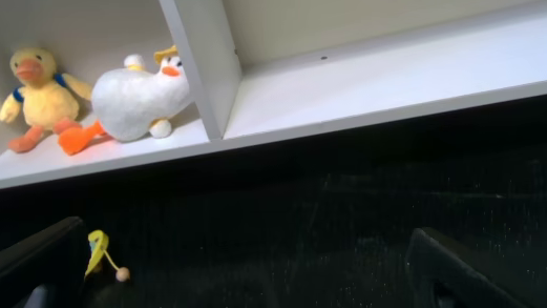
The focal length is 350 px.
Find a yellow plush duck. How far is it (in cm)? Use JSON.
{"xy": [45, 98], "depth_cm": 43.1}
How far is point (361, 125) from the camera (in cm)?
30.1
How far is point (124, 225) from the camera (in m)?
0.39
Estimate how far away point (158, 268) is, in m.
0.32
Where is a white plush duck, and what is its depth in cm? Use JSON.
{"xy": [139, 98], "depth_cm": 34.0}
